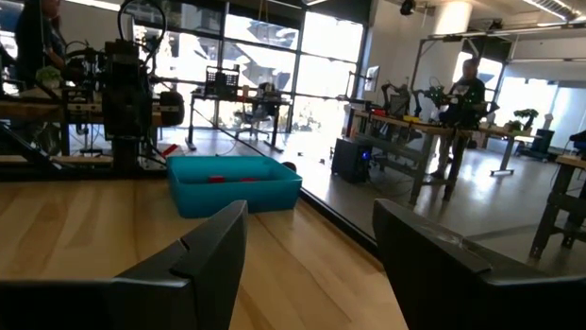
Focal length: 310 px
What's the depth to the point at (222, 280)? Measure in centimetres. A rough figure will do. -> 7 cm
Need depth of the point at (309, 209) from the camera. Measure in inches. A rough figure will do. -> 26 in
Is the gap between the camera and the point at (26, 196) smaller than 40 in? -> Yes
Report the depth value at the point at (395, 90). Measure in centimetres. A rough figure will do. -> 372 cm
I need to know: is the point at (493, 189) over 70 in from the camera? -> Yes
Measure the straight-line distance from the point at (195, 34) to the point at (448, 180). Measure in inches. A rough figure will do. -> 144 in
